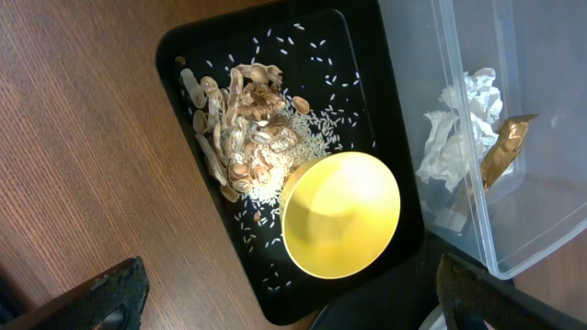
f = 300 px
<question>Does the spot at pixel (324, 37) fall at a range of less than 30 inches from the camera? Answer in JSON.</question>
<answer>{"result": true}</answer>
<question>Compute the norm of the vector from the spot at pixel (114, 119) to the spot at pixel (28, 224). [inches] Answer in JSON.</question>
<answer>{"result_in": 4.1}</answer>
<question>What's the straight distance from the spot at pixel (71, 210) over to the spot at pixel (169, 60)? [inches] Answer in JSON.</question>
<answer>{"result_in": 5.7}</answer>
